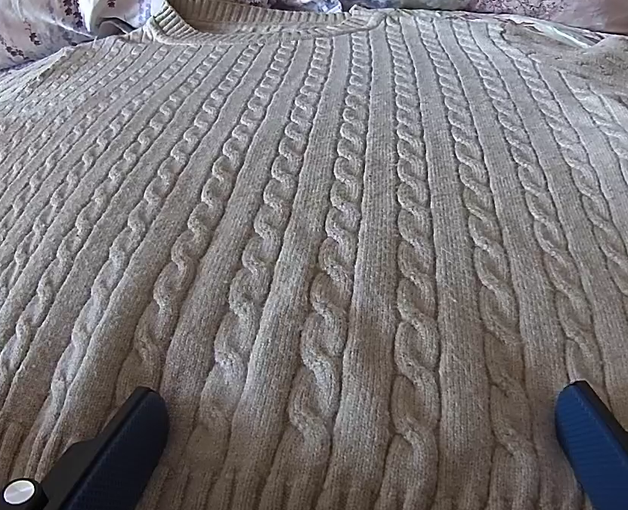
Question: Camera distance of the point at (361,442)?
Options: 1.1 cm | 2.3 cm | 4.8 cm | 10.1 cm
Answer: 10.1 cm

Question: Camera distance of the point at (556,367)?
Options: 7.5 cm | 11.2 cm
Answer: 11.2 cm

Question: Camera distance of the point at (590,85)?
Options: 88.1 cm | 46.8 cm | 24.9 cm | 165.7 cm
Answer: 24.9 cm

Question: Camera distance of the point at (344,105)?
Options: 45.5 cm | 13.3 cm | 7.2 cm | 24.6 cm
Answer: 24.6 cm

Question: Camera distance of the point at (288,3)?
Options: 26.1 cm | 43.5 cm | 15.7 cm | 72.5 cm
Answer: 43.5 cm

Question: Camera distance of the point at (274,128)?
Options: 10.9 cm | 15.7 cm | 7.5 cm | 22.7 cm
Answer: 22.7 cm

